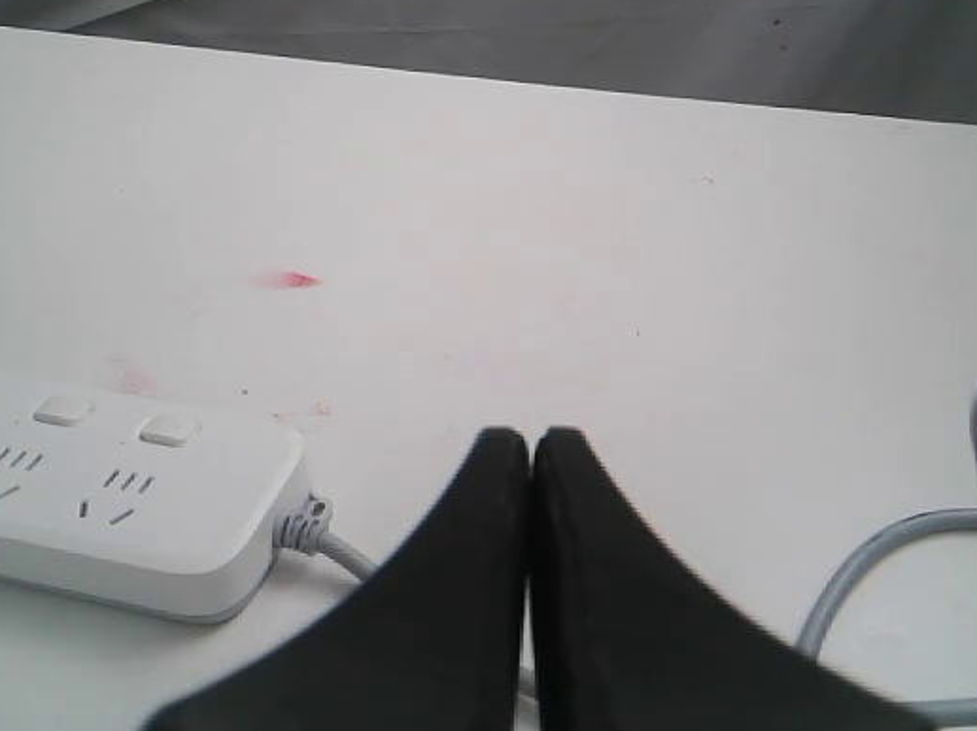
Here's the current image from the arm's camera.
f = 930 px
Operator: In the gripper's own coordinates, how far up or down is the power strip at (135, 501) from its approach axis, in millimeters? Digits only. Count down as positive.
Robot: 100
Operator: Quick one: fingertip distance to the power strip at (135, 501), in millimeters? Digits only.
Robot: 228
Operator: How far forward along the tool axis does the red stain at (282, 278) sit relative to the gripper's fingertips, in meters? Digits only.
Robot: 0.344
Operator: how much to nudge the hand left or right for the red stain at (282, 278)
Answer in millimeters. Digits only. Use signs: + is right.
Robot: -116
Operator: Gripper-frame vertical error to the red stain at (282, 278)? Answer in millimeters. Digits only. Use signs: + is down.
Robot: 87
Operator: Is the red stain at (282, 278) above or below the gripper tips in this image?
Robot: above
